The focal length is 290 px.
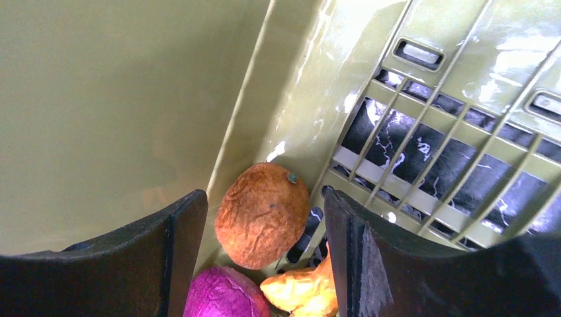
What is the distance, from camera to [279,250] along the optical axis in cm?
17.1

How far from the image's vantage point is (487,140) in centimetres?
13.9

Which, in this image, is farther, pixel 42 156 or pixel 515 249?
pixel 42 156

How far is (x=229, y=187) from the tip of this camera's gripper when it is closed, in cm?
5.1

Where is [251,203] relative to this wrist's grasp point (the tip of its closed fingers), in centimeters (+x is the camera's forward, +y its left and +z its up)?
(1.6, 0.9, -0.7)

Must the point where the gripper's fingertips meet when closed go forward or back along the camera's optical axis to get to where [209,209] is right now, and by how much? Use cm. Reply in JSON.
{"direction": "forward", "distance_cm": 3.8}

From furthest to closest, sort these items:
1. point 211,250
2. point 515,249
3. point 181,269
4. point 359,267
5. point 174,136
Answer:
point 211,250 → point 174,136 → point 181,269 → point 359,267 → point 515,249

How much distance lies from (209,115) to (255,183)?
47mm

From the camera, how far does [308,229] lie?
0.655 feet

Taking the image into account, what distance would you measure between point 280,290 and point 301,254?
0.096ft

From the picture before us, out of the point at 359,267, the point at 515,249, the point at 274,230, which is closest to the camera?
the point at 515,249

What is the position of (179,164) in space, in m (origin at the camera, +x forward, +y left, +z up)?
(0.145, 0.051, -0.002)

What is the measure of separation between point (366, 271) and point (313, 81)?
0.123 m

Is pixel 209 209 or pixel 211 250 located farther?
pixel 211 250

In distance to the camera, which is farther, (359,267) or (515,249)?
(359,267)

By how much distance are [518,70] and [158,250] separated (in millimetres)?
166

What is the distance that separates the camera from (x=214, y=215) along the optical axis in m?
0.195

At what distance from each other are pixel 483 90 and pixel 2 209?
7.74 inches

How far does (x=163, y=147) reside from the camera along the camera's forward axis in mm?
131

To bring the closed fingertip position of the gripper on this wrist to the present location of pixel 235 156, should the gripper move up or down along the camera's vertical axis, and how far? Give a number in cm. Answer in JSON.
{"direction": "up", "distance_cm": 2.0}

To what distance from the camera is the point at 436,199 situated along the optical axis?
0.156 meters

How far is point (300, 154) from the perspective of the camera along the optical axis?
19.0cm

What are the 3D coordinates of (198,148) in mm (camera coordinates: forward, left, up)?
(150, 43, 7)

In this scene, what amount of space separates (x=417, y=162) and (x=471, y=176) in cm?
2.7

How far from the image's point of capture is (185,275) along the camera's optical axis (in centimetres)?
11.4

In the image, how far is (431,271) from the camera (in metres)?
0.048

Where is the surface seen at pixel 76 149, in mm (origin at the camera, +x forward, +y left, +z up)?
(98, 71, 4)
